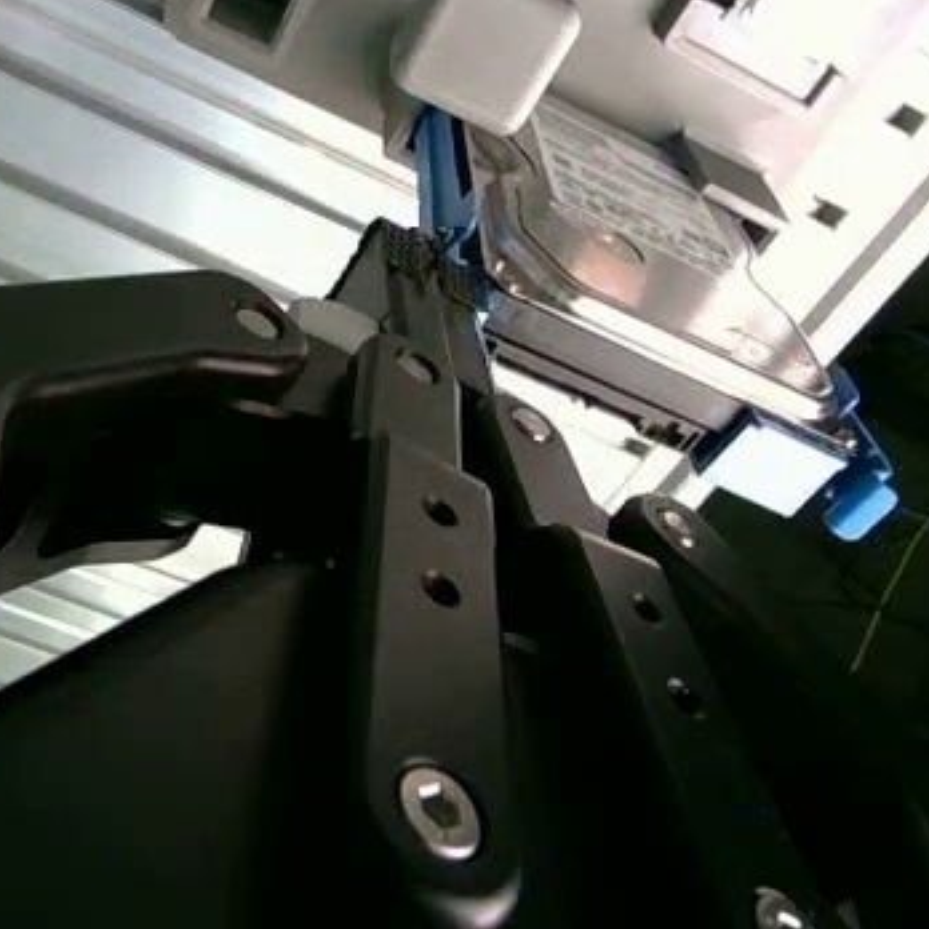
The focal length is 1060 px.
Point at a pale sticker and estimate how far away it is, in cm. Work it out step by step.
Pixel: (634, 196)
Edge pixels: (539, 149), (728, 243)
Size in pixels = √((728 - 539)² + (243 - 149)²) = 211 px
Real size ≈ 6.1 cm
Depth = focal length · real size / size in pixels = 1060 · 6.1 / 211 = 30.6 cm
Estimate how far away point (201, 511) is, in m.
0.11
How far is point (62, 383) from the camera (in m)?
0.09
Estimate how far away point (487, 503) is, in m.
0.10
